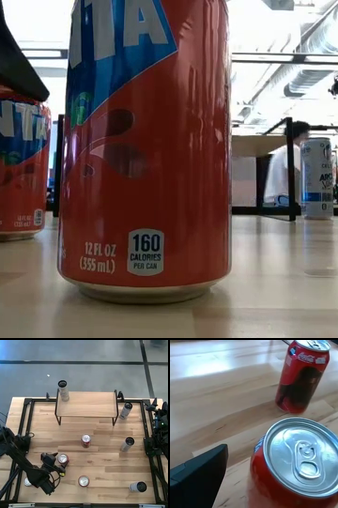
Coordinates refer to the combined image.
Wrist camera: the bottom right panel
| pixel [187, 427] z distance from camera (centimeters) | 25 |
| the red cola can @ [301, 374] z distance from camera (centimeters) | 22 |
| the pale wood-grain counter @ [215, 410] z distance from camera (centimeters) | 28 |
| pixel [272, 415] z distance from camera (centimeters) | 28 |
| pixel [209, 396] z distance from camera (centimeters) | 30 |
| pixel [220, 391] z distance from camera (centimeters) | 31 |
